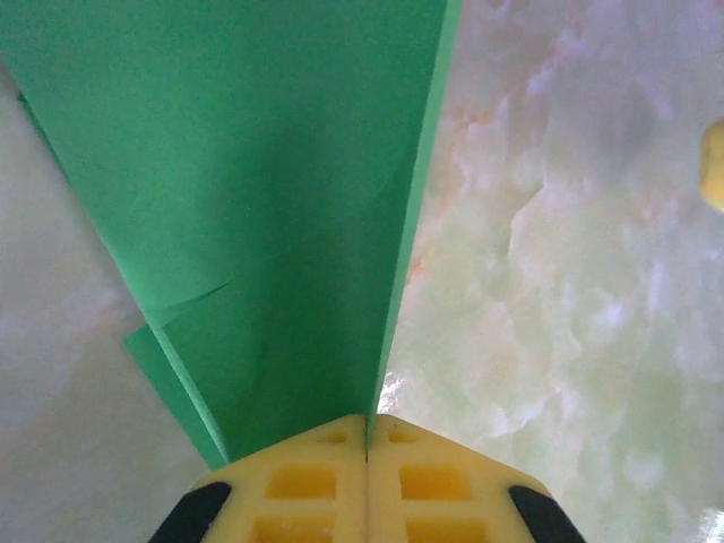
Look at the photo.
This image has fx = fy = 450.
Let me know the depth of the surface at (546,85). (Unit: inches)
approximately 5.4 inches

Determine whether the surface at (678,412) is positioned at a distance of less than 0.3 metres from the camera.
yes

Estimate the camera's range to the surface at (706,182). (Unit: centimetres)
approximately 9.0 centimetres

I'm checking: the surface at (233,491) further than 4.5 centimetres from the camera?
yes

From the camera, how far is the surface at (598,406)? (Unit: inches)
approximately 5.6 inches

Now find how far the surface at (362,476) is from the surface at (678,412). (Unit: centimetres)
approximately 16.1 centimetres

